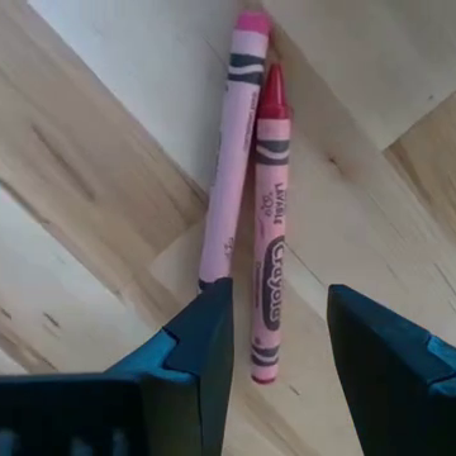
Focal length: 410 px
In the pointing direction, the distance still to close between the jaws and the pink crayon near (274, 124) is 0.01 meters.
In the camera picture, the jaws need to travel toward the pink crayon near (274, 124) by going up.
